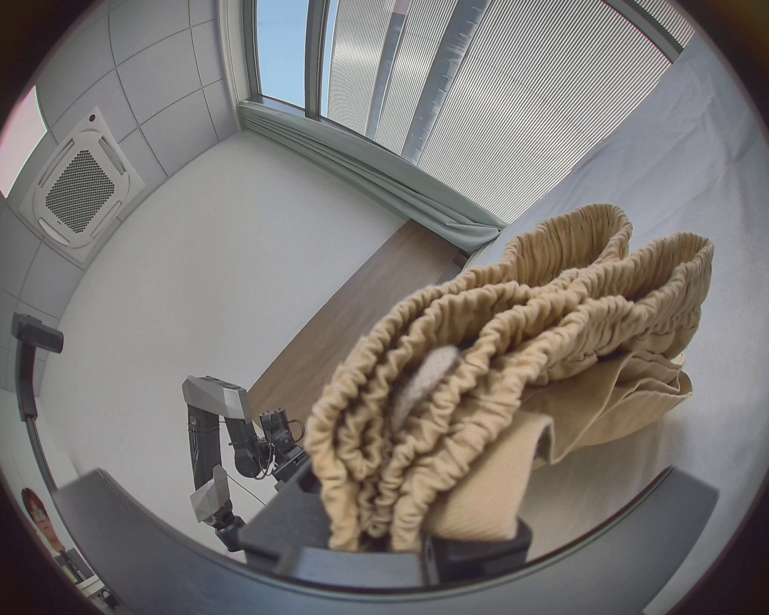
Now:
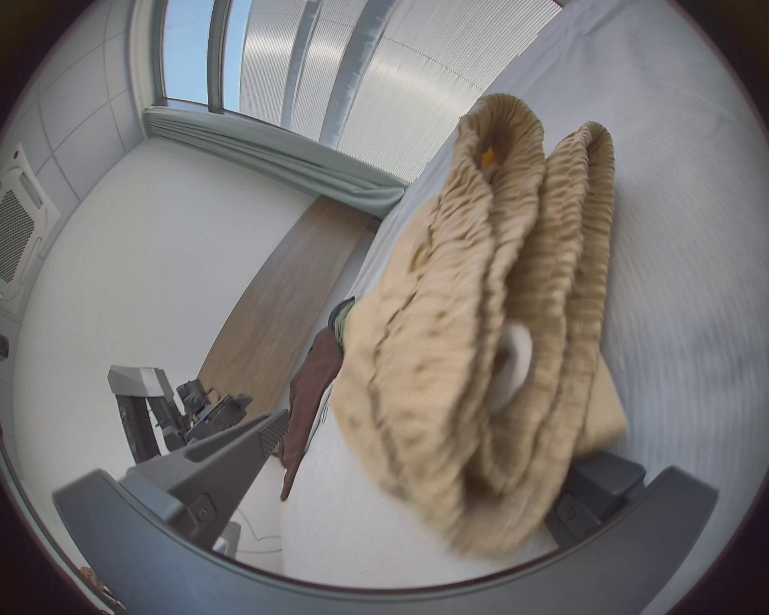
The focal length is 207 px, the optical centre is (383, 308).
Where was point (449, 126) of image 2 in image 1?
[549, 169]
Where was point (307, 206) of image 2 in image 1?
[397, 228]
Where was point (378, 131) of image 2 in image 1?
[480, 165]
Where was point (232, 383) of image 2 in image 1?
[295, 391]
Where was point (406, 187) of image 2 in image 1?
[501, 229]
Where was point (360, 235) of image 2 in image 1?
[445, 268]
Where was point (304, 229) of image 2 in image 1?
[391, 252]
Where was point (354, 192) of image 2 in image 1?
[447, 223]
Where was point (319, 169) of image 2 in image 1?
[414, 194]
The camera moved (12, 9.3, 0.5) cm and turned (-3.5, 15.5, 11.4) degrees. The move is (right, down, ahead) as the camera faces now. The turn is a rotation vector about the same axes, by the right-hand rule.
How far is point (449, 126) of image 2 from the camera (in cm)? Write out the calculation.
Match in image 1: (549, 169)
Lens distortion: too large to triangulate
Depth by eye ≈ 77.0 cm
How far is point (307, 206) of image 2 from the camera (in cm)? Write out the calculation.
Match in image 1: (397, 228)
Lens distortion: too large to triangulate
Depth by eye ≈ 123.5 cm
